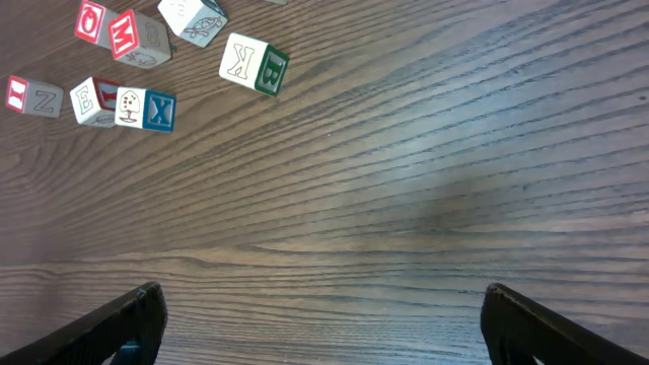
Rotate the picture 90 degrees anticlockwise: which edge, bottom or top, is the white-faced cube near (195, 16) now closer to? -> bottom
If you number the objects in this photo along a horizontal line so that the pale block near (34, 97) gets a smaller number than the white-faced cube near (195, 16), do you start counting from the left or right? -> left
